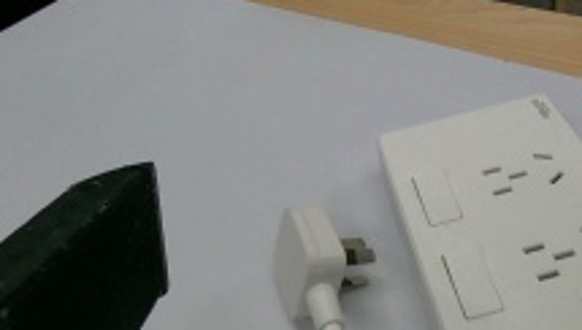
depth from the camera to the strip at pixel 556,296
~192 mm.
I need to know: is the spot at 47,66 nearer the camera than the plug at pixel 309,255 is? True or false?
False.
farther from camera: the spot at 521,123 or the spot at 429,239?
The spot at 521,123.
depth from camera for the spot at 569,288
~193 mm.
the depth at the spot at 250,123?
~351 mm.
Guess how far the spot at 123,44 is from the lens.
~465 mm.
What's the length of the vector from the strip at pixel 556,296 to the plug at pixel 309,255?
~88 mm.
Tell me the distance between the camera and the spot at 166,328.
~257 mm.
